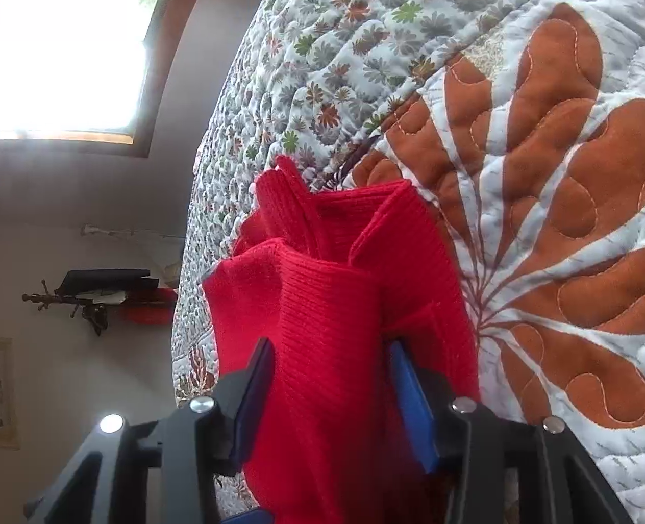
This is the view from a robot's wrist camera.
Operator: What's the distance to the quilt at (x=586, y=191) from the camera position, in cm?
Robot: I'd say 4.9cm.
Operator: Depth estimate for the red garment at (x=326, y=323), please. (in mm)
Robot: 99mm from the camera.
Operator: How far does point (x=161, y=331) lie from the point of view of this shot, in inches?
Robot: Looks like 84.3in.
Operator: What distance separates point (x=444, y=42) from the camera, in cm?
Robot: Point (x=444, y=42) sits about 7.4cm away.
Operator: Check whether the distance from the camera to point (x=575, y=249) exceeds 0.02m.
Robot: yes
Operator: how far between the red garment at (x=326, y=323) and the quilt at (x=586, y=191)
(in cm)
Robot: About 8.4cm apart.
